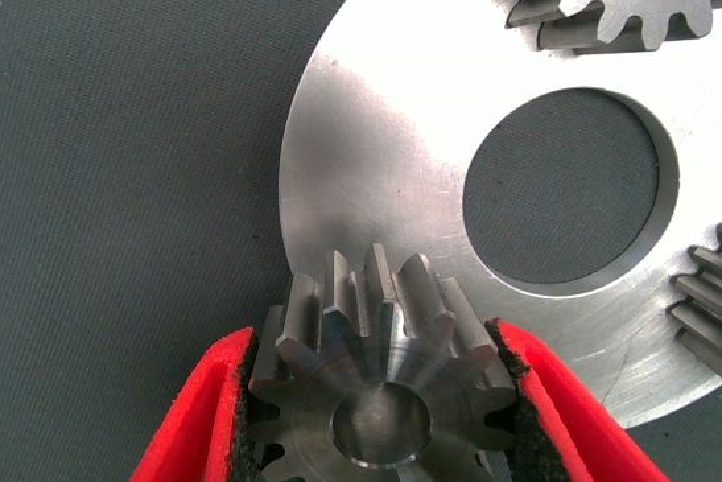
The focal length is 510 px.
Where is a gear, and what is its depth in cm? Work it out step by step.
Position in the image: (384, 375)
Opposite edges: (251, 391), (510, 377)
Apparent size = √((510 − 251)² + (391 − 377)²) = 259 px
True size ≈ 4.0 cm
Depth = focal length × true size / apparent size = 510 × 4.0 / 259 = 7.9 cm
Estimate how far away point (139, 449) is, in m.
0.140
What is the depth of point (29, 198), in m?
0.121
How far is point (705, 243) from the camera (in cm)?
11.6
